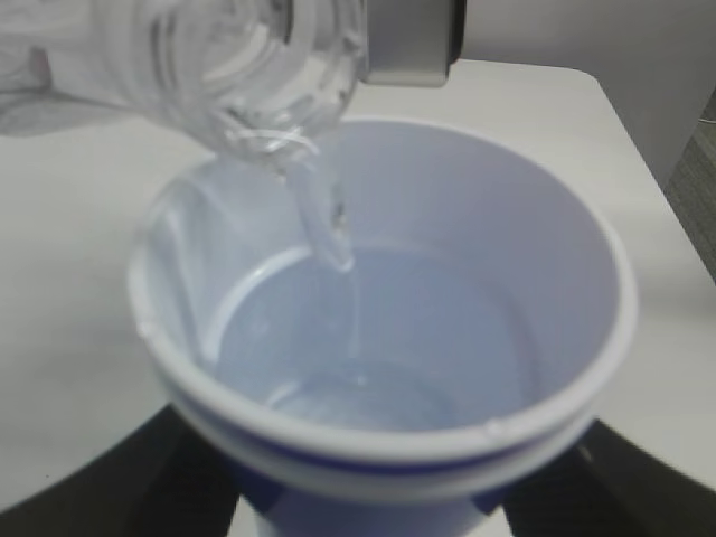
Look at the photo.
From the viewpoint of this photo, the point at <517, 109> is fifty-two centimetres away.
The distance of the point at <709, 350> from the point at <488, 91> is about thirty-three centimetres.
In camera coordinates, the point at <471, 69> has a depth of fifty-eight centimetres.
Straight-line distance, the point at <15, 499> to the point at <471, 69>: fifty-three centimetres.
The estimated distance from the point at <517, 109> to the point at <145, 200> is thirty-four centimetres.
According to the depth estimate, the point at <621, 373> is twenty-eight centimetres from the camera.
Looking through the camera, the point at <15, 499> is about twenty-one centimetres away.
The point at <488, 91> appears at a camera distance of fifty-four centimetres.
